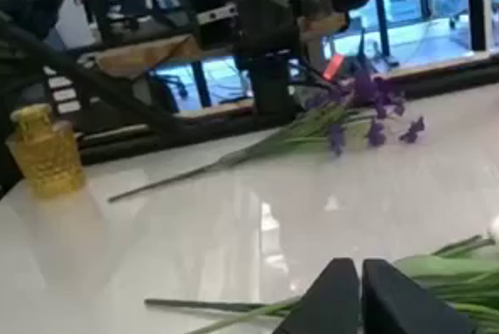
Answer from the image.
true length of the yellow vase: 11 cm
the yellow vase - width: 7 cm
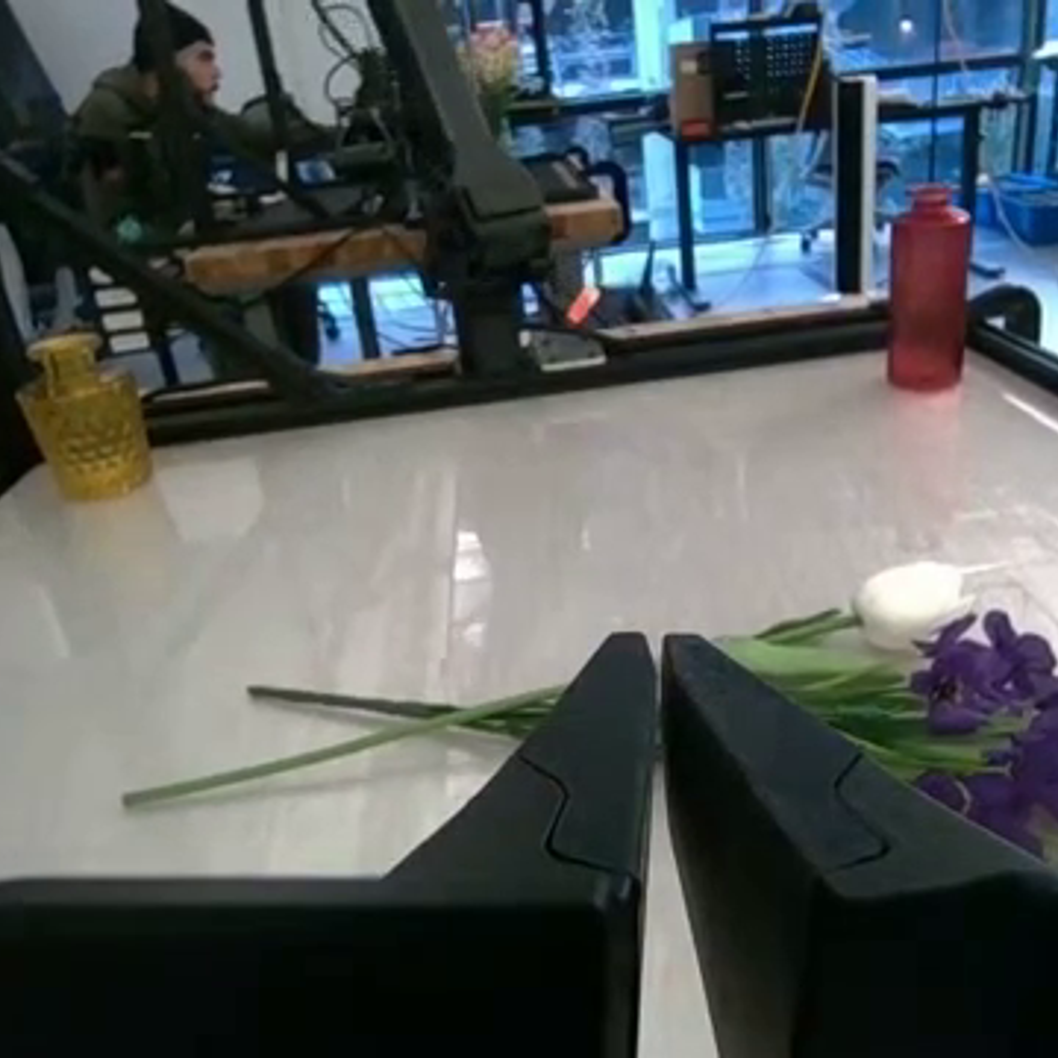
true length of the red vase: 13 cm
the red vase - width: 5 cm
